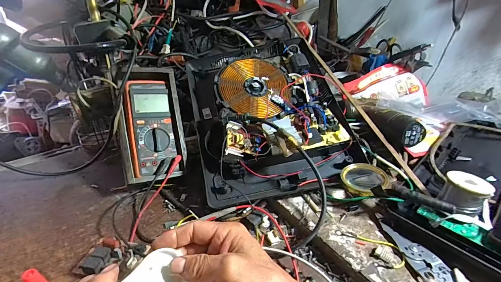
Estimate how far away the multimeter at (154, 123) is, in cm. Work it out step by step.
Edge pixels: (140, 80), (152, 175)
Real span ≈ 17.2 cm
Apparent span = √((152 - 140)² + (175 - 80)²) = 96 px
Focal length ≈ 270 px
Distance = focal length · real span / apparent span = 270 · 17.2 / 96 = 48.4 cm
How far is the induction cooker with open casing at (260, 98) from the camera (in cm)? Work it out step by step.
Edge pixels: (205, 197), (368, 161)
Real span ≈ 33.6 cm
Apparent span = √((368 - 205)² + (197 - 161)²) = 167 px
Distance = focal length · real span / apparent span = 270 · 33.6 / 167 = 54.3 cm
